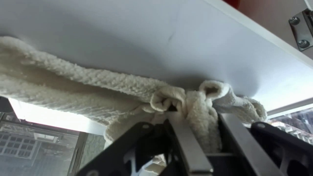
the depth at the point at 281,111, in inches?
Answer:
6.8 inches.
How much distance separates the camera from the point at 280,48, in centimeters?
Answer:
11.1 centimeters.
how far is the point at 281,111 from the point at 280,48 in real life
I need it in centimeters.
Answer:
8.8 centimeters.
